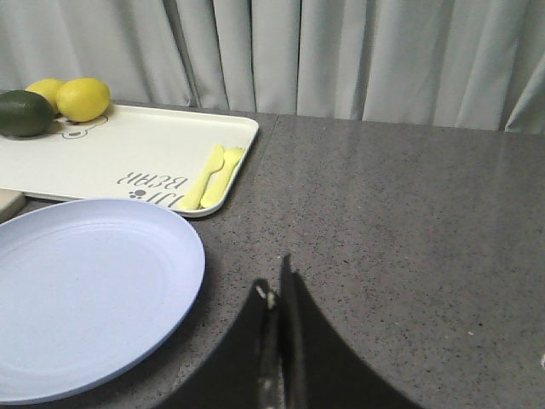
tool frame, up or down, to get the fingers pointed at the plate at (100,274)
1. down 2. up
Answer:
1
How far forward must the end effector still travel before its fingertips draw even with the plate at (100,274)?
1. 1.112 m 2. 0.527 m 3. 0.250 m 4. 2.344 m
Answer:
3
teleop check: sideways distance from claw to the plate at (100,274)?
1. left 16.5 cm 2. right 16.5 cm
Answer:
1
